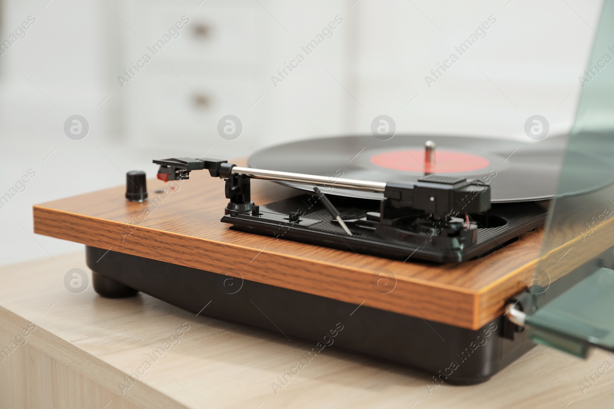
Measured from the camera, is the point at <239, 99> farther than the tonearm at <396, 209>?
Yes

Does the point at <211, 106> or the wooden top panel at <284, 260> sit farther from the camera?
The point at <211, 106>

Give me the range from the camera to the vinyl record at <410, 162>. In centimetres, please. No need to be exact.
84 centimetres

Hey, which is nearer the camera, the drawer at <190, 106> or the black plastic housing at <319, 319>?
The black plastic housing

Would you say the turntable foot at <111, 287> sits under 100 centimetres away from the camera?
Yes

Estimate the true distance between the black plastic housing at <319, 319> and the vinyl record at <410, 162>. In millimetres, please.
253 millimetres

